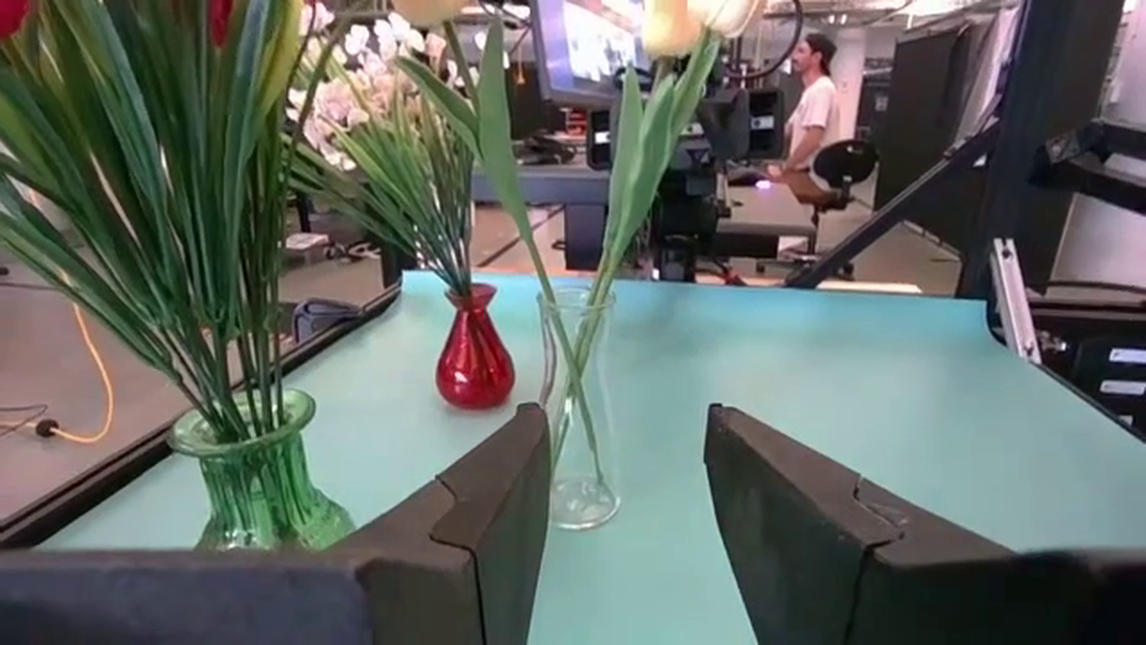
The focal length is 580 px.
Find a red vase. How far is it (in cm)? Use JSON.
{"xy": [475, 364], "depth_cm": 49.0}
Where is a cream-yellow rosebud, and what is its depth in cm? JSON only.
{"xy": [670, 34], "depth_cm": 24.3}
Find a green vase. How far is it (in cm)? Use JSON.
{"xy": [273, 513], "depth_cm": 22.4}
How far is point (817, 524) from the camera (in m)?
0.066
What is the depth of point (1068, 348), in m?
0.690
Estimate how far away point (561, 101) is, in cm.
99.0
